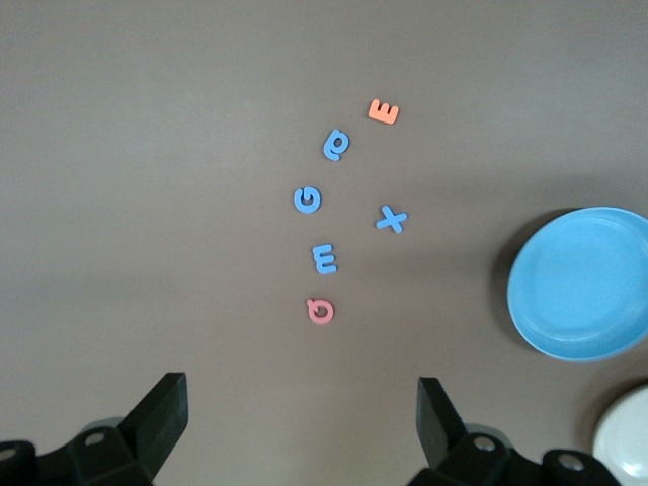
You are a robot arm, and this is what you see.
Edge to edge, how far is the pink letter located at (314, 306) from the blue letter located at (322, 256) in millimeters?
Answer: 35
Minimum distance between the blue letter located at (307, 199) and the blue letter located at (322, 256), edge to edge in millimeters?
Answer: 42
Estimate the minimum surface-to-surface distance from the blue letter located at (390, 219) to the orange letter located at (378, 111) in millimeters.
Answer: 95
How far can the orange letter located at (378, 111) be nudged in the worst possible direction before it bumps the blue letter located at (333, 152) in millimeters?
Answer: 35
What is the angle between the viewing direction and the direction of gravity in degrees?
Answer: 13
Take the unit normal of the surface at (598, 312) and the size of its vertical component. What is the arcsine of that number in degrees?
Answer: 88
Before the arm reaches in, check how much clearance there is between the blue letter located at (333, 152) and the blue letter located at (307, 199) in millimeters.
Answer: 40
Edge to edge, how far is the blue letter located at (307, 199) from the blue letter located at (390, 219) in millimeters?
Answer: 72
